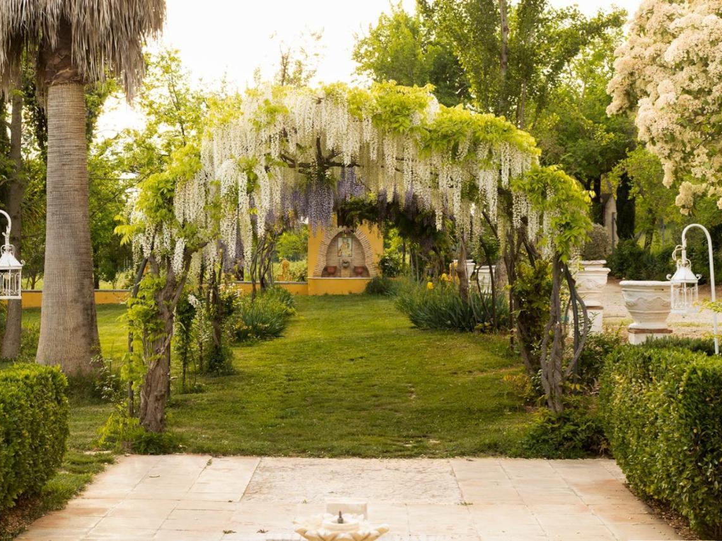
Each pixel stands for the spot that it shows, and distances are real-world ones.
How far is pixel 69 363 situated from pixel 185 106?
24.5 ft

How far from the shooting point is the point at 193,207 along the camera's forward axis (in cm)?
733

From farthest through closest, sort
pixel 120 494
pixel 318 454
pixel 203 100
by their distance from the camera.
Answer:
pixel 203 100 → pixel 318 454 → pixel 120 494

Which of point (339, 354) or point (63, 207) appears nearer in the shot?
point (63, 207)

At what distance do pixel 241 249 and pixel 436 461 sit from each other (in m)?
5.45

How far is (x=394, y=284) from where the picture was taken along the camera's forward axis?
24.7 metres

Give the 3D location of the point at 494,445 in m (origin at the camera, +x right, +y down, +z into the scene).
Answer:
(1.16, 1.51, 7.37)

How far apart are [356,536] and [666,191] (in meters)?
24.9

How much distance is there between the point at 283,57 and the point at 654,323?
39.9ft

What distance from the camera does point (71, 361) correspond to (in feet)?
32.8

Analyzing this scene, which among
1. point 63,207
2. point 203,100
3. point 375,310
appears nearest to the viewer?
point 63,207

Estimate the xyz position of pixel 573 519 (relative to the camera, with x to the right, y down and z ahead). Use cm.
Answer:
(129, 151, 517)

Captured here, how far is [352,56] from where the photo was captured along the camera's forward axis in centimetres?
2709

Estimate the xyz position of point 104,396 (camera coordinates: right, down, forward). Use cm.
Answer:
(-296, 146, 979)

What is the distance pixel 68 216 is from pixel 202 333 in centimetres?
271

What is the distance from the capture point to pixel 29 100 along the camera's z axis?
13.9 m

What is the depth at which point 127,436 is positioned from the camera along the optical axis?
23.9 feet

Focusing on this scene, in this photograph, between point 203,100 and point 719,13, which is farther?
point 203,100

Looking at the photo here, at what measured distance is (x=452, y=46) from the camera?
52.7 ft

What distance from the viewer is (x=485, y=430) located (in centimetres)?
822

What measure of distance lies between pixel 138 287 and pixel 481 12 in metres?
9.36

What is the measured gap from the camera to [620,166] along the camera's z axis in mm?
26229

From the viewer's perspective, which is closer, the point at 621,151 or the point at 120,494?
the point at 120,494
